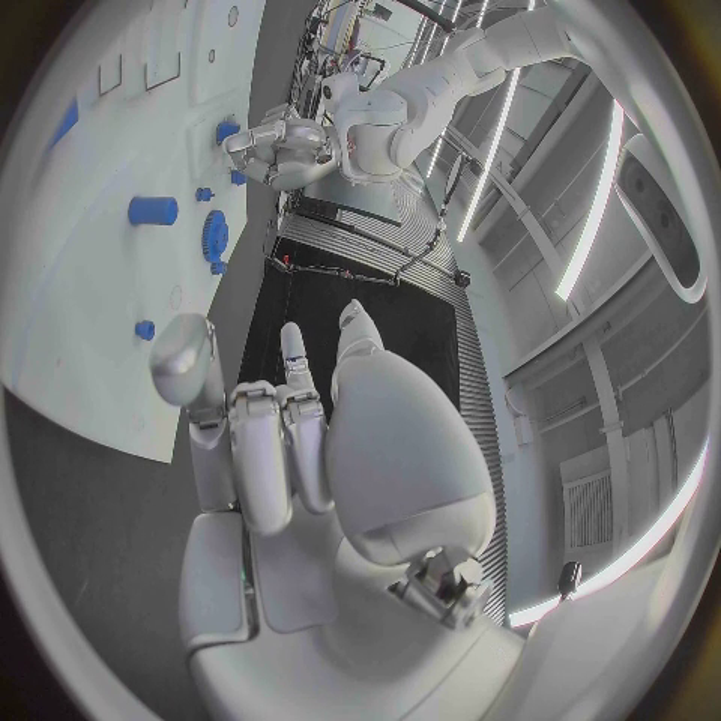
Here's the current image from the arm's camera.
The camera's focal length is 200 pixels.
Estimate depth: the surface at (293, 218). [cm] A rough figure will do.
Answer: 104 cm
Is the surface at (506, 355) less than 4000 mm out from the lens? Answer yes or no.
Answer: Yes
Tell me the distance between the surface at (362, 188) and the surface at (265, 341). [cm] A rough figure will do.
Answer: 68 cm
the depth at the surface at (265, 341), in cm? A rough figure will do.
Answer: 90 cm
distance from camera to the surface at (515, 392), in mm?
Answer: 1844 mm
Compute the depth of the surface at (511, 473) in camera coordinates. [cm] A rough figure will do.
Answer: 152 cm
